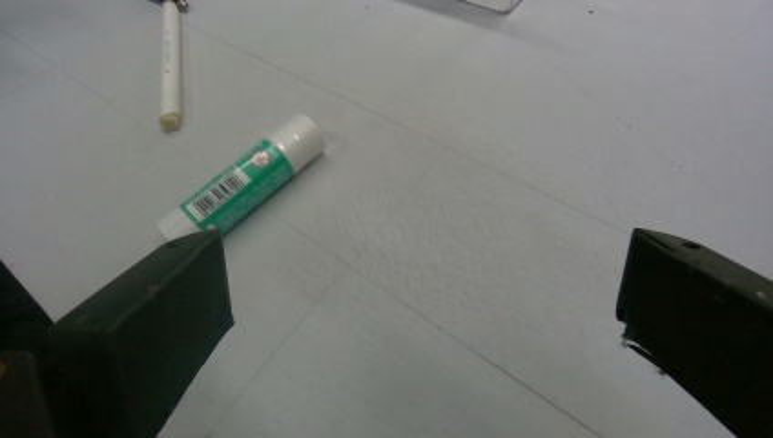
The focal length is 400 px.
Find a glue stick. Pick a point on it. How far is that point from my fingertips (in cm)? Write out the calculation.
Where the fingertips would meet: at (417, 241), depth ~ 11.2 cm
Glue stick: at (245, 187), depth ~ 20.4 cm
Forward = object depth - fingertip depth = 20.4 - 11.2 = 9.2 cm
Right of the fingertips ~ -8.1 cm
Down from the fingertips ~ -2.3 cm
Total distance = sqrt(forward**2 + right**2 + down**2) = sqrt(9.2**2 + (-8.1)**2 + (-2.3)**2) = 12.5 cm
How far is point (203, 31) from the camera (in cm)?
32.0
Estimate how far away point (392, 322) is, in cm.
18.6
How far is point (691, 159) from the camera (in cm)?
22.0
